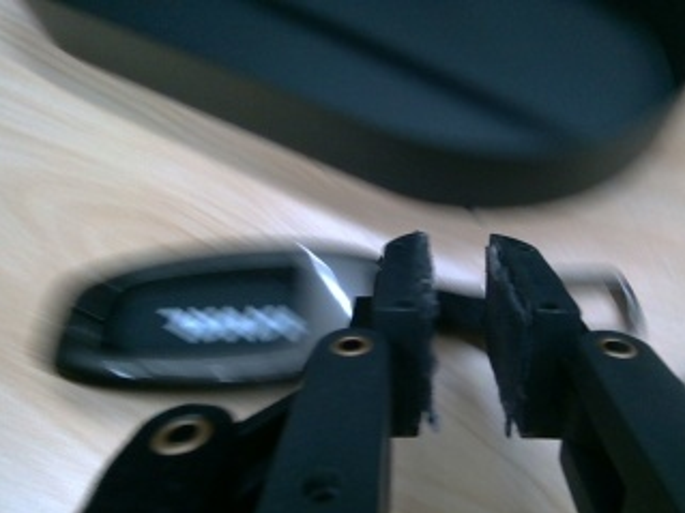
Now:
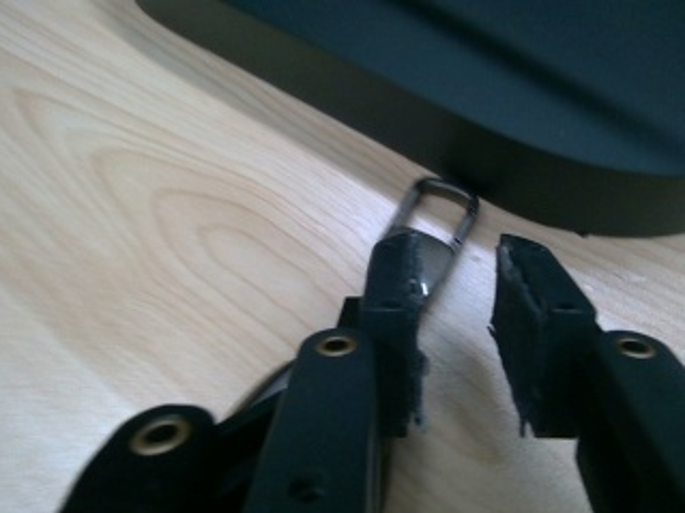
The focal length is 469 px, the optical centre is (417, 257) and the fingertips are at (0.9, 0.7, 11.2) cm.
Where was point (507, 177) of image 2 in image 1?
[404, 168]
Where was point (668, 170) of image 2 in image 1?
[544, 145]
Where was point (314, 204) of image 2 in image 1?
[219, 207]
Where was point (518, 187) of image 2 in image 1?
[414, 176]
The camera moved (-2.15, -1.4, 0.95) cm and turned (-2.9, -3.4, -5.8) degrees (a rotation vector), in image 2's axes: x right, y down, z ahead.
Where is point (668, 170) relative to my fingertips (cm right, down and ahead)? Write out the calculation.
Same point in image 1: (544, 145)
Lens distortion: small
With the camera's turn undone = (544, 145) rotated by (2.9, 3.4, 5.8) degrees = (589, 133)
Disparity in x = 589 - 668 = -79 px
Pixels from centre = 589 - 417 = 172 px
Depth = (focal length · move right - pixels from centre · move ahead) / disparity = (469 · (-2.15) - 172 · 0.95) / (-79) = (-1008.35 - 163.4) / (-79) = -1171.75 / (-79) = 14.8 cm
Right of the camera = (x - centre x) · depth / focal length = (668 - 417) · 14.8 / 469 = 7.9 cm
Down from the camera = (y - centre y) · depth / focal length = (170 - 257) · 14.8 / 469 = -2.7 cm
Offset = (right, down, depth) - fingertips = (7.9, -2.7, 14.8) - (0.9, 0.7, 11.2) = (7.0, -3.4, 3.6) cm
Between the fingers? no
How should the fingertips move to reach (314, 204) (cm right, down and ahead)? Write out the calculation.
Same point in image 1: (219, 207)
Lens distortion: small
With the camera's turn undone = (219, 207) rotated by (2.9, 3.4, 5.8) degrees = (257, 166)
Disparity in x = 257 - 314 = -57 px
Pixels from centre = 257 - 417 = -160 px
Depth = (focal length · move right - pixels from centre · move ahead) / disparity = (469 · (-2.15) - (-160) · 0.95) / (-57) = (-1008.35 - (-152)) / (-57) = -856.35 / (-57) = 15.0 cm
Right of the camera = (x - centre x) · depth / focal length = (314 - 417) · 15.0 / 469 = -3.3 cm
Down from the camera = (y - centre y) · depth / focal length = (204 - 257) · 15.0 / 469 = -1.7 cm
Offset = (right, down, depth) - fingertips = (-3.3, -1.7, 15.0) - (0.9, 0.7, 11.2) = (-4.2, -2.4, 3.8) cm
Between the fingers? no
